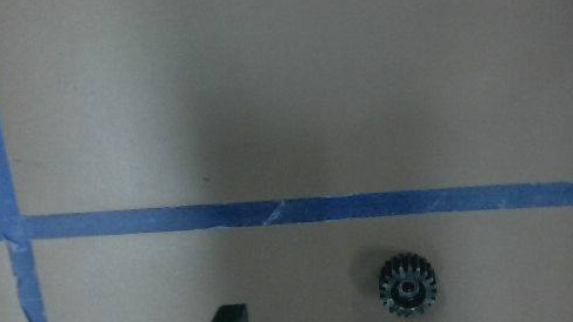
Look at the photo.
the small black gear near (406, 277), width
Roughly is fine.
2 centimetres
